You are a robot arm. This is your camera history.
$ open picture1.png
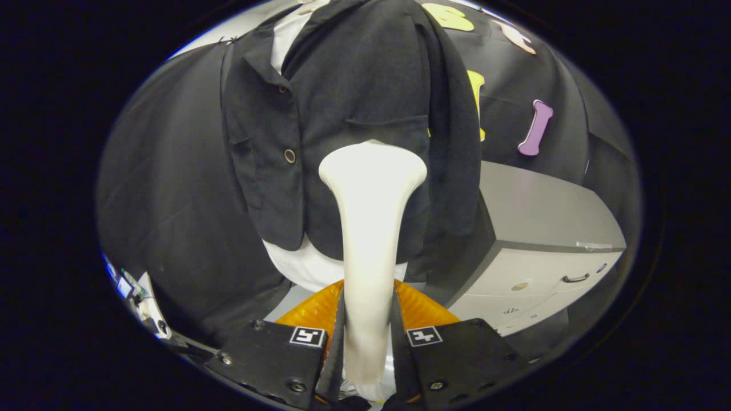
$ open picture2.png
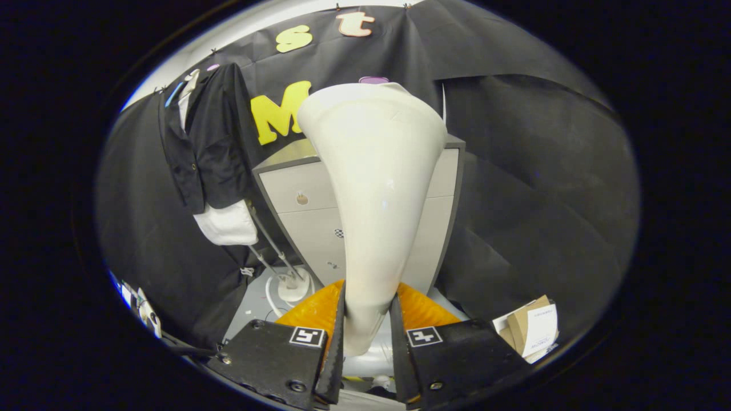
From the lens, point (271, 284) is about 109.5 cm away.
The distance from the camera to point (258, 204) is 72.5 cm.
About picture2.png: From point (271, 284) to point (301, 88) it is 141.9 cm.
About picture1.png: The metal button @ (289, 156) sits 22.6 cm from the camera.
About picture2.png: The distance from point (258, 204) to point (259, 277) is 96.4 cm.
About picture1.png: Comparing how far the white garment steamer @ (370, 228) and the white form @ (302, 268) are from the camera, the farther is the white form.
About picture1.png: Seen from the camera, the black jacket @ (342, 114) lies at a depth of 19.2 cm.
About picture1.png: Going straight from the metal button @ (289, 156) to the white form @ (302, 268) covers 25.1 cm.
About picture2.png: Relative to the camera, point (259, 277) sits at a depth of 123.4 cm.
